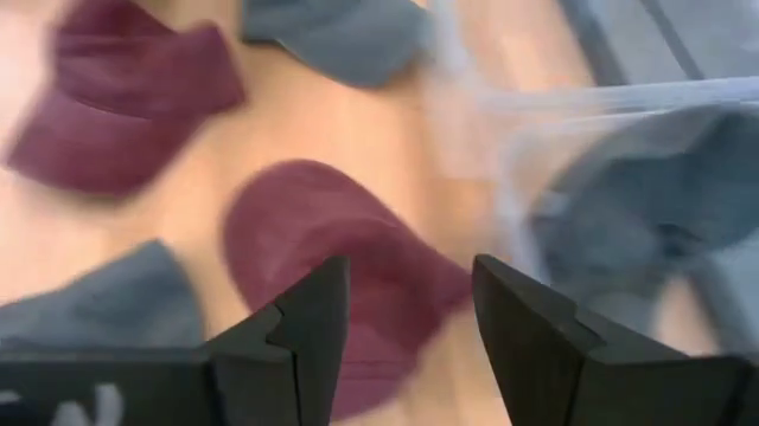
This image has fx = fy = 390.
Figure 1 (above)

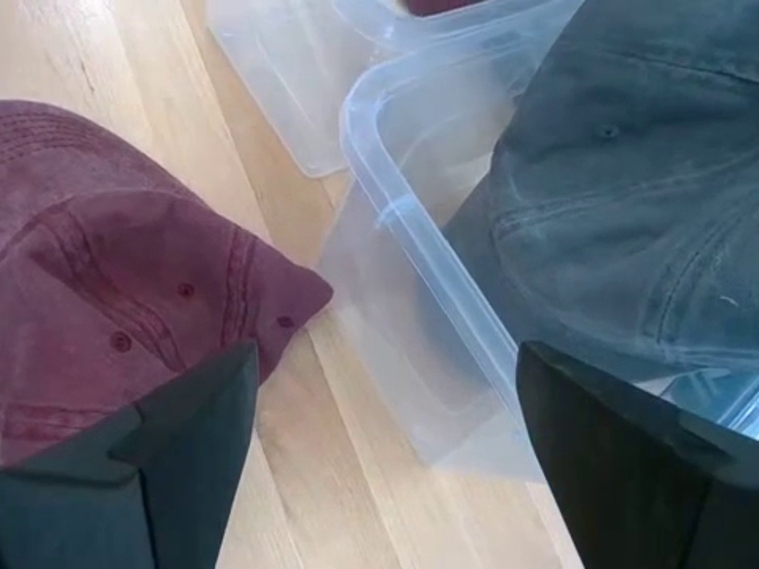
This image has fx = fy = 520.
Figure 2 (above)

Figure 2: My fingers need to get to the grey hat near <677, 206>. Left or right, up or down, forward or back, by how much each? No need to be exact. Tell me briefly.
The fingertips need to go 0.11 m to the right, 0.02 m up and 0.10 m forward.
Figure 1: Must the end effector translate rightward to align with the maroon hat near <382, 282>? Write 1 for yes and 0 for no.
0
